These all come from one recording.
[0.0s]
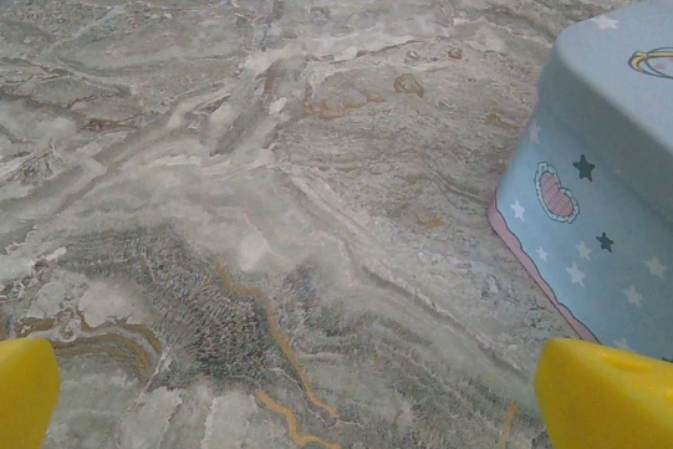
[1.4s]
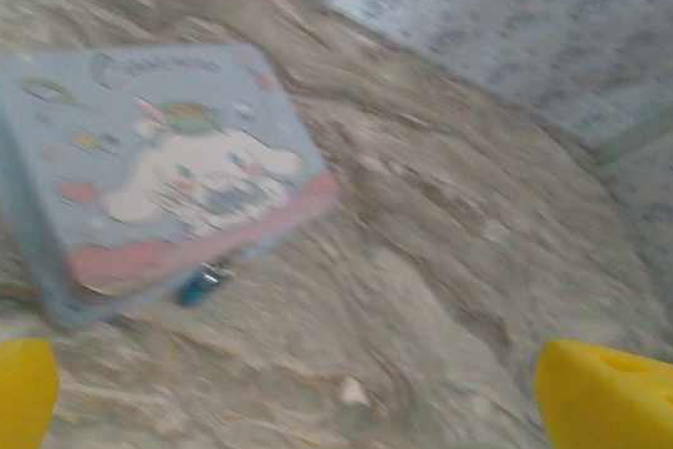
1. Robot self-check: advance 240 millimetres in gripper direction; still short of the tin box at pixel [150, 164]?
No
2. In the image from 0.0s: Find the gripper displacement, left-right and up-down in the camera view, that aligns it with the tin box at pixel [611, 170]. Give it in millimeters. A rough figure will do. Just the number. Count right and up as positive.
+77, +24
